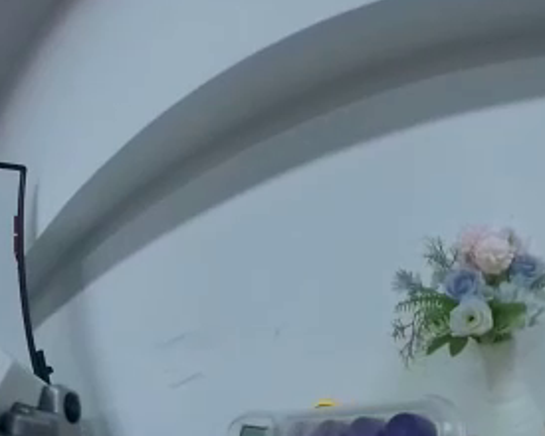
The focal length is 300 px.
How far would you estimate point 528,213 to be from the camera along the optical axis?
38.0 cm

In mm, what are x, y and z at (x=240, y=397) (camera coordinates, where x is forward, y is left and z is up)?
(604, 94, -375)

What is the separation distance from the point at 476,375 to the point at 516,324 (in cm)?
23.5

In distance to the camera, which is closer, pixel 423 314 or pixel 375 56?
pixel 423 314

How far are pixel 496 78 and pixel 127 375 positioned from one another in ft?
3.781

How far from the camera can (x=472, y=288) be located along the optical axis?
0.759ft

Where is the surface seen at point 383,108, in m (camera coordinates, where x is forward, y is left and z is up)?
(0.566, -0.194, 0.220)

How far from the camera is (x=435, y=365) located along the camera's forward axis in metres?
0.405

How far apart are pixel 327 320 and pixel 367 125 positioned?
1.235 ft

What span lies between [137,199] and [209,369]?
0.503 m

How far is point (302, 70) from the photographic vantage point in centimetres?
59.2

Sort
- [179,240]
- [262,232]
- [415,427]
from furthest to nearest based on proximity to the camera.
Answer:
[179,240]
[262,232]
[415,427]

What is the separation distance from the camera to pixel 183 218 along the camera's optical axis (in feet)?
2.570

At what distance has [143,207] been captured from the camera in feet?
2.896

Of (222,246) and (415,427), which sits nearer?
(415,427)

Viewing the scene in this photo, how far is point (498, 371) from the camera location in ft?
0.807

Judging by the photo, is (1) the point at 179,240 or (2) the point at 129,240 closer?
(1) the point at 179,240

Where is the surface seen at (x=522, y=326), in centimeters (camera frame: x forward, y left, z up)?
(20.8, -23.8, -9.4)

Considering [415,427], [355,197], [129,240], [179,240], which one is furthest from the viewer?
[129,240]

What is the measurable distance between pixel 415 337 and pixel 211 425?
58.6cm

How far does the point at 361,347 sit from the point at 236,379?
0.301 m

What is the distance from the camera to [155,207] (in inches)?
33.54

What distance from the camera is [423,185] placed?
1.608 ft
